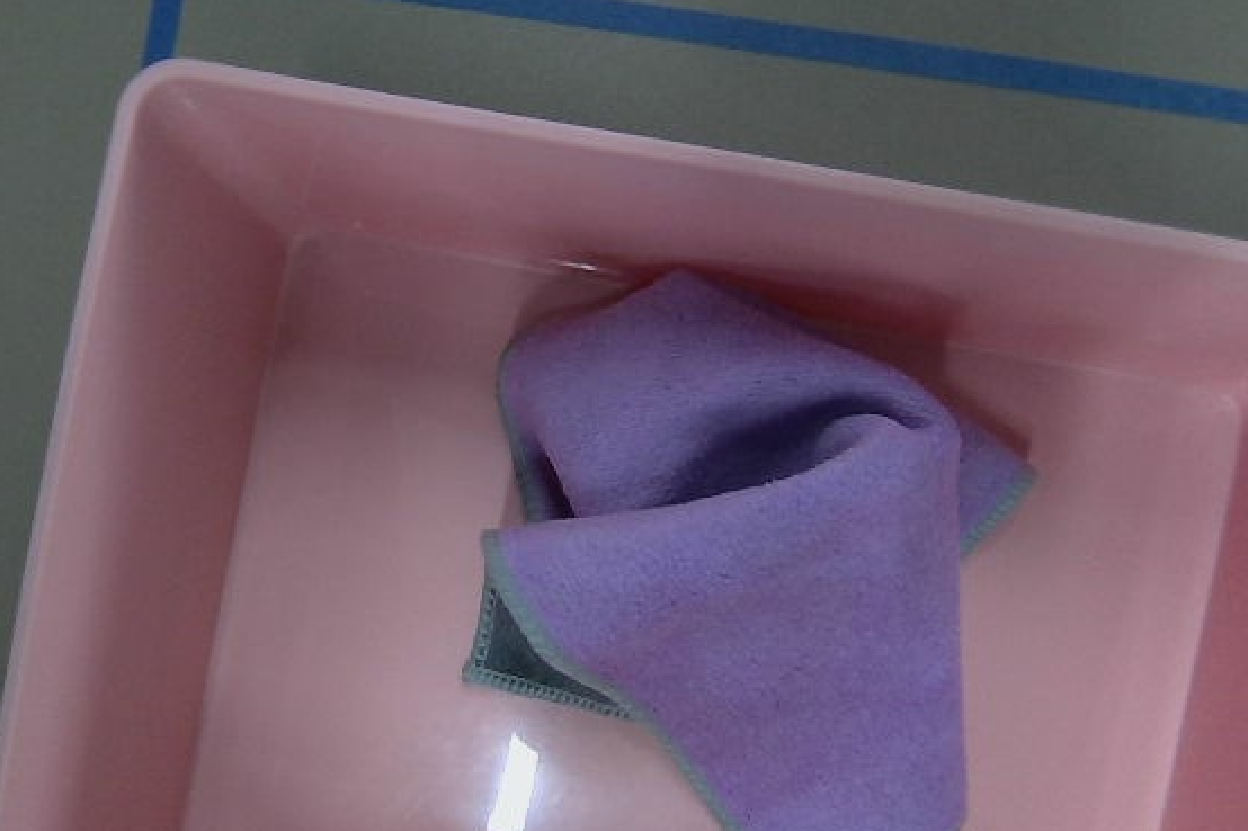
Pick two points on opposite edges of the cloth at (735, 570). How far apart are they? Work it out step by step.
True size: about 16.8 cm
Endpoints: (497, 392), (962, 740)
Size in pixels = sqrt((962 - 497)^2 + (740 - 392)^2) = 581 px
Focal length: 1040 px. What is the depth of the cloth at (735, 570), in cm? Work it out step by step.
Depth = focal length * true size / size in pixels = 1040 * 16.8 / 581 = 30.1 cm
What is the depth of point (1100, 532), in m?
0.319
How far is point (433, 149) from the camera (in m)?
0.253
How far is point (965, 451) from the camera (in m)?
0.302
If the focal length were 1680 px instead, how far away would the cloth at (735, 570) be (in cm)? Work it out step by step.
Depth = focal length * true size / size in pixels = 1680 * 16.8 / 581 = 48.6 cm
